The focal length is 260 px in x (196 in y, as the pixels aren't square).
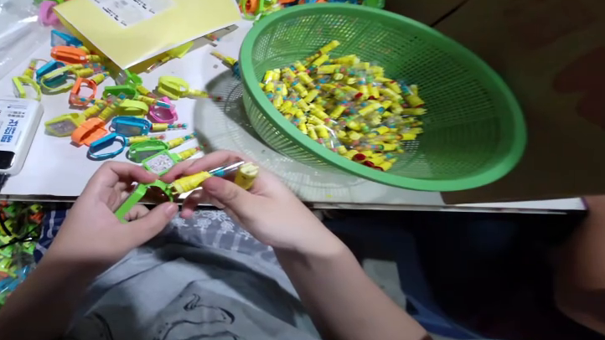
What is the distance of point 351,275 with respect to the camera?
0.879 ft

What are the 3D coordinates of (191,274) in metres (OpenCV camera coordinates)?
(-0.137, 0.189, 0.347)

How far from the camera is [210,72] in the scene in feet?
1.450

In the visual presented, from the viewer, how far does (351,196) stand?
0.501 m

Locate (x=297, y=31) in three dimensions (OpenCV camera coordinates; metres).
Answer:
(0.000, -0.343, 0.524)

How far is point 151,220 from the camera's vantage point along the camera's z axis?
158 millimetres

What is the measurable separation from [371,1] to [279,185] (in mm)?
654

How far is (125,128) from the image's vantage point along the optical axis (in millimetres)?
308

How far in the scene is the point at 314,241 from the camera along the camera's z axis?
0.771ft

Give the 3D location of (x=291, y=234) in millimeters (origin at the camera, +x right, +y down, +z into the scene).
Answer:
(-9, 64, 223)

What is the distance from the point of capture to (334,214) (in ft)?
3.699

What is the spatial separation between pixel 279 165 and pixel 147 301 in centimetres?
30.0

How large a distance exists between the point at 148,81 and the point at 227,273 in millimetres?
412

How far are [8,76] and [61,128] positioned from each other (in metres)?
0.169

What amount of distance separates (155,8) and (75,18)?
15.6cm

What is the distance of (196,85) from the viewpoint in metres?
0.415

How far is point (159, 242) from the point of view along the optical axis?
1.221 feet
